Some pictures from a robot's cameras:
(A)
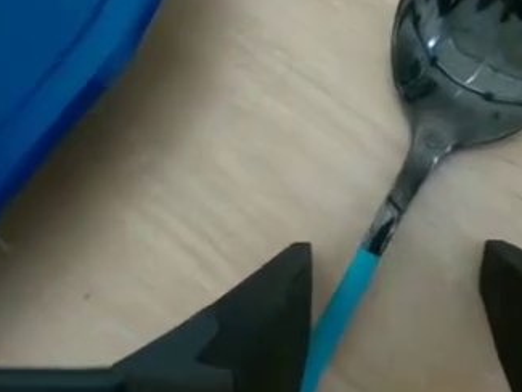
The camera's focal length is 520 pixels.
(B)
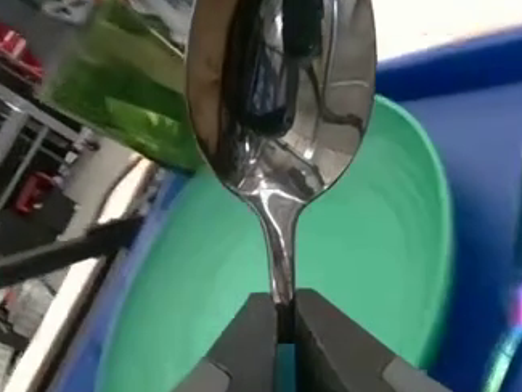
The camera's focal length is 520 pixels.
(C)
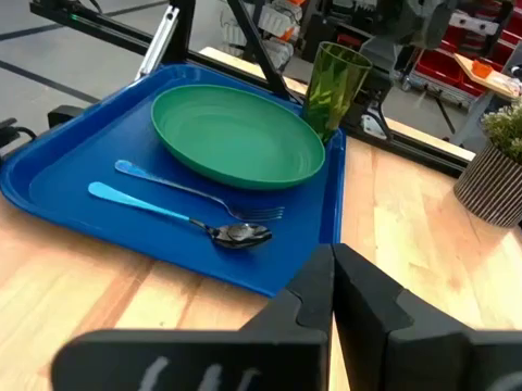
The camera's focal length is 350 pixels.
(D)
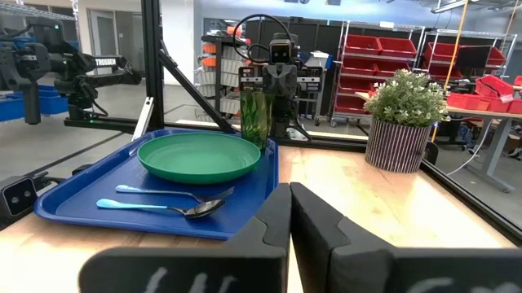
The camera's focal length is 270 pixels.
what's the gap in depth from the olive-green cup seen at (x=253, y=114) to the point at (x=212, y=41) Approximately 76.3 inches.
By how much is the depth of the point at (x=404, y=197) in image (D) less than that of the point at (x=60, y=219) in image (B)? 125.8 inches.
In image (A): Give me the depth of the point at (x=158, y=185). Approximately 4.5 inches.
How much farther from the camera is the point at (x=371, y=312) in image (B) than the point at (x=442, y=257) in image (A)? 5.6 inches.
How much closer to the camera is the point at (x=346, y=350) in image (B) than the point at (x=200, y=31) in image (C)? 112.9 inches.
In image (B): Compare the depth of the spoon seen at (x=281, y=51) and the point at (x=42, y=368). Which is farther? The point at (x=42, y=368).
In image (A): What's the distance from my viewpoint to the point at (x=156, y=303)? Approximately 4.4 inches.
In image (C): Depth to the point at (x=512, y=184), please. Approximately 20.4 inches.
